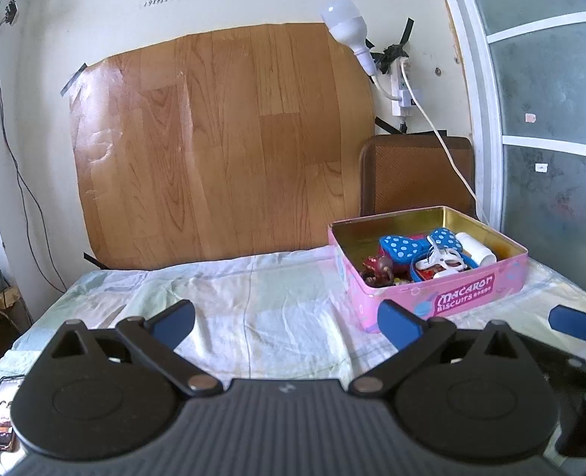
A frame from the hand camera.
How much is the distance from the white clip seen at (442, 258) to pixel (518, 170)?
39.6 cm.

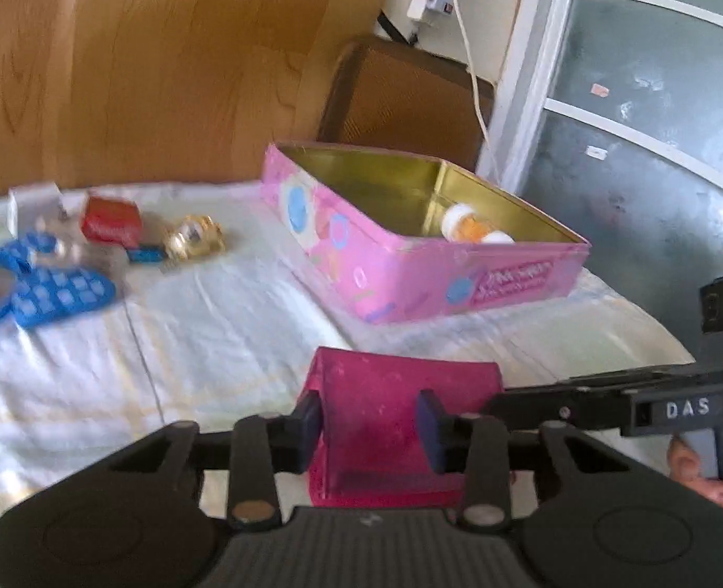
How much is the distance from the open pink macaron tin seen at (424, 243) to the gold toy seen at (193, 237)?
18.8 cm.

